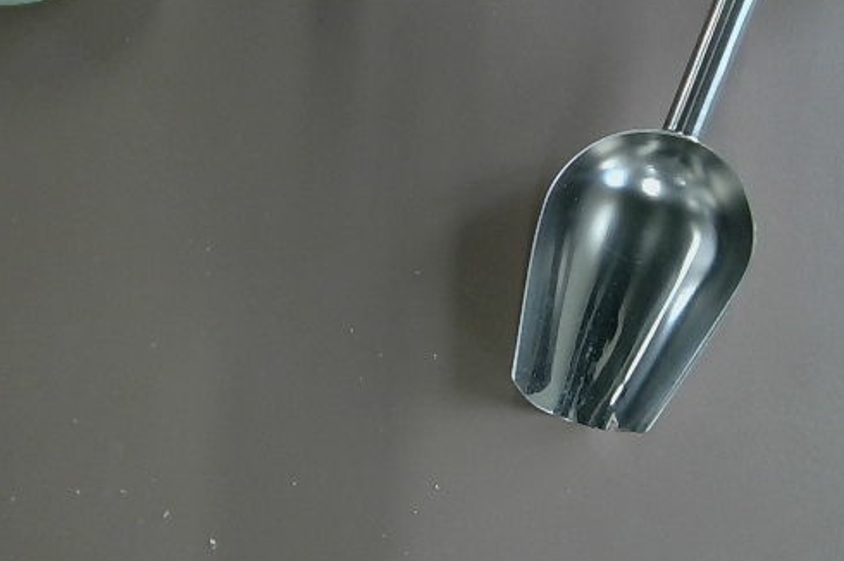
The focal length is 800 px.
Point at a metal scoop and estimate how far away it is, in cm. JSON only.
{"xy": [641, 243], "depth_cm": 37.2}
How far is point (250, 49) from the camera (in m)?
0.403
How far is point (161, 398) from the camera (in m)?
0.393
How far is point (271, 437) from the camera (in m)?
0.391
